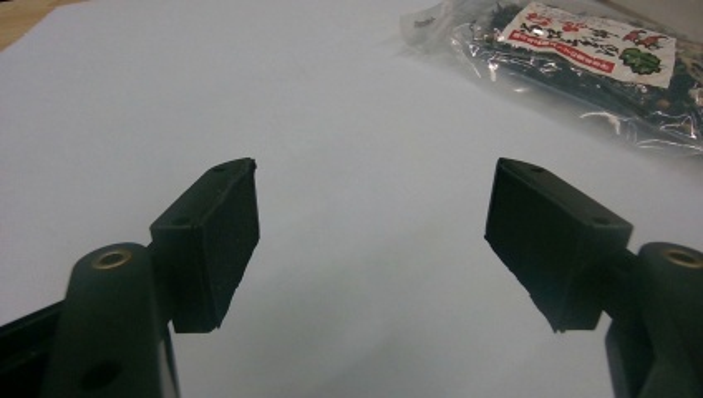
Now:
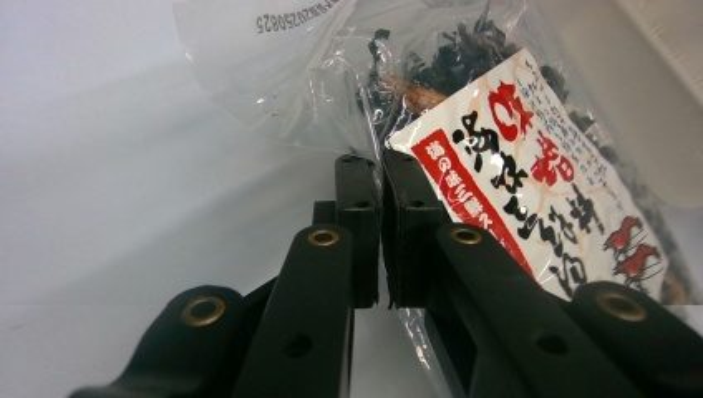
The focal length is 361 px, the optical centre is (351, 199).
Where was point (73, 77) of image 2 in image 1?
[380, 23]
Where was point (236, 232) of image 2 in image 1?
[454, 57]
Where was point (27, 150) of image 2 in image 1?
[374, 39]
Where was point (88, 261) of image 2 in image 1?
[404, 63]
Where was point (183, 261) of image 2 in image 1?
[436, 63]
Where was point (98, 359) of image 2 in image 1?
[416, 84]
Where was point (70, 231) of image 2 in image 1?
[395, 56]
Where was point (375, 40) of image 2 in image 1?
out of view
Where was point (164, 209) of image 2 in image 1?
[425, 50]
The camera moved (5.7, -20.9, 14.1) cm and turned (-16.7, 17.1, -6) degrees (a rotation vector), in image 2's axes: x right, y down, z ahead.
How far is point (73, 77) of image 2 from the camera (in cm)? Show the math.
Match in image 1: (380, 23)
Lens distortion: small
Corrected for the turn = (380, 23) rotated by (16.7, -17.1, 6) degrees = (294, -139)
Parallax in x = 294 - 73 = 221 px
Pixels from centre = 294 - 351 = -57 px
Depth = (focal length * move right - pixels from centre * move ahead) / parallax = (361 * 5.7 - (-57) * 14.1) / 221 = (2057.7 - (-803.7)) / 221 = 2861.4 / 221 = 12.9 cm
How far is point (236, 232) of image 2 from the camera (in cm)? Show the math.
Match in image 1: (454, 57)
Lens distortion: small
Corrected for the turn = (454, 57) rotated by (16.7, -17.1, 6) degrees = (373, -65)
Parallax in y = -65 - 232 = -297 px
Pixels from centre = -65 - 199 = -264 px
Depth = (focal length * move down - pixels from centre * move ahead) / parallax = (361 * (-20.9) - (-264) * 14.1) / (-297) = (-7544.9 - (-3722.4)) / (-297) = -3822.5 / (-297) = 12.9 cm
